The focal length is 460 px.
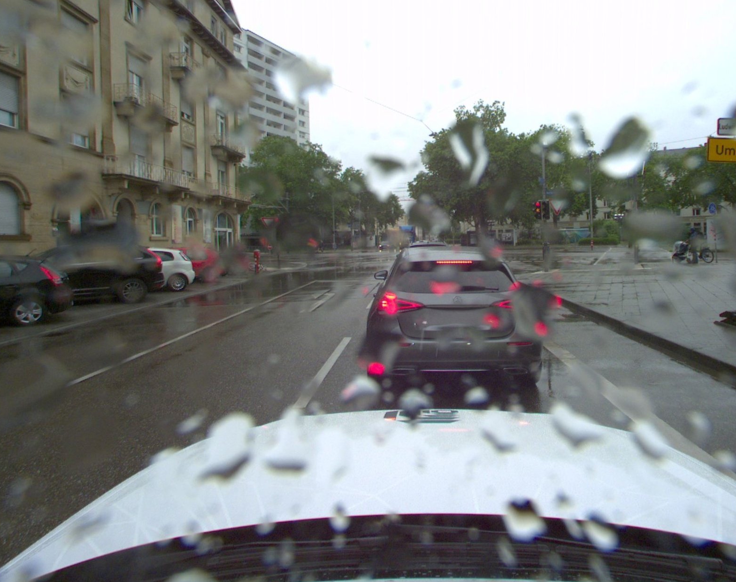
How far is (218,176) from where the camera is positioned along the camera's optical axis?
1310 inches

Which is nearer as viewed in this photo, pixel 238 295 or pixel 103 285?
pixel 103 285

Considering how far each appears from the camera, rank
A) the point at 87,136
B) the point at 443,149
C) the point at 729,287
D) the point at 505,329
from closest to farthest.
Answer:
the point at 505,329 → the point at 729,287 → the point at 87,136 → the point at 443,149

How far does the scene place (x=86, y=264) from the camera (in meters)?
13.2

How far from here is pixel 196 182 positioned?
29.2 metres

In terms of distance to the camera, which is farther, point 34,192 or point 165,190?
point 165,190

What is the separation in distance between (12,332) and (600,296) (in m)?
12.4

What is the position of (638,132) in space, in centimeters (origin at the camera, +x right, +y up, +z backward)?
(403, 231, -615)

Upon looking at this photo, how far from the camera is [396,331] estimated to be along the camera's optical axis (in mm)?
4345

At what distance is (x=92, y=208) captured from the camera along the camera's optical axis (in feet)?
70.8

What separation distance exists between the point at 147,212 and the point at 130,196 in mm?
1432

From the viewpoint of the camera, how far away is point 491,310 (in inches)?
166

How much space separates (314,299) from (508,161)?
50.1m

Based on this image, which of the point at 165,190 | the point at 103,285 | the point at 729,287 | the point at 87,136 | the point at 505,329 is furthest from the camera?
the point at 165,190

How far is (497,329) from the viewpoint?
13.7ft

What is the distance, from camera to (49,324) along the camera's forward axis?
10.7 meters

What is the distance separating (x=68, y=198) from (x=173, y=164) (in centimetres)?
803

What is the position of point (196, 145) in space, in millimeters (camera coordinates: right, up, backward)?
(-11020, 9438, -30126)

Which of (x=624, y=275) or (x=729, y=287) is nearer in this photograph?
(x=729, y=287)

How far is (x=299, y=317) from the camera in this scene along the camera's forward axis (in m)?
9.72

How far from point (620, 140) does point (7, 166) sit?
19.4 m

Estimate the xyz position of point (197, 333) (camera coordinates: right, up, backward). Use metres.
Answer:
(-2.98, -0.71, -8.64)

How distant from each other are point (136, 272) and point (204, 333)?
21.0 ft
